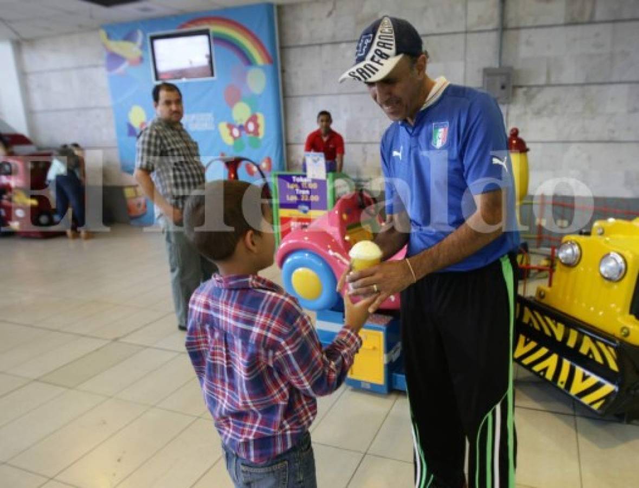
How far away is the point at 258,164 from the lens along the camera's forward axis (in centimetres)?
698

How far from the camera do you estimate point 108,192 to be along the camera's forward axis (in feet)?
27.5

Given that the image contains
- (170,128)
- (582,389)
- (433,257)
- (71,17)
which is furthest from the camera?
(71,17)

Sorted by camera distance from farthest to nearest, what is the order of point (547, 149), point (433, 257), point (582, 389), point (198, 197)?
point (547, 149), point (582, 389), point (433, 257), point (198, 197)

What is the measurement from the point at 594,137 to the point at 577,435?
4.12m

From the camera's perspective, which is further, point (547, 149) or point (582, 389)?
point (547, 149)

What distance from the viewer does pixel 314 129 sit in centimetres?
668

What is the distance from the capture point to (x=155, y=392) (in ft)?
9.45

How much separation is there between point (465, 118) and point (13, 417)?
2.88m

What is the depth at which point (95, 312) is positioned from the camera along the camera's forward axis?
4.25 metres

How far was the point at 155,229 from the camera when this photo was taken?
7.85 m

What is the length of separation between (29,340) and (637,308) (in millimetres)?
4092

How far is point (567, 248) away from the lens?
8.11ft

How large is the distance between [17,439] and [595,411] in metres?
2.89

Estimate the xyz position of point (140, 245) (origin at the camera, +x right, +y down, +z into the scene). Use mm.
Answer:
(-2585, 27, 6797)

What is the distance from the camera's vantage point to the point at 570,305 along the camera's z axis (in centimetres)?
244

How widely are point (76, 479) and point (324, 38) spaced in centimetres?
574

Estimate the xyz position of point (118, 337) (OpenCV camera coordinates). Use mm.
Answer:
(-1573, 734, 3701)

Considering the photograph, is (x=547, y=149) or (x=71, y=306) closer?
(x=71, y=306)

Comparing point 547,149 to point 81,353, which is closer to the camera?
point 81,353

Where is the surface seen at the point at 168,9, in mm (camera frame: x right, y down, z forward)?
(-2120, -3298, 6637)

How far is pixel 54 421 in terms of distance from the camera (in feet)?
8.63

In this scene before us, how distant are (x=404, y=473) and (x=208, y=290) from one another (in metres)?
1.49
